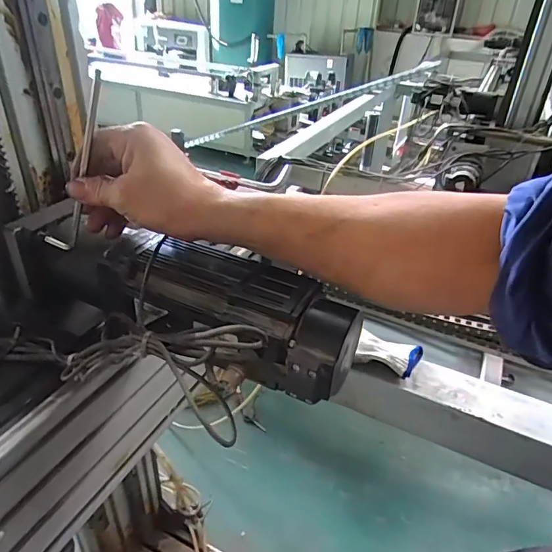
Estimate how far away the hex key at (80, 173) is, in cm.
36.0
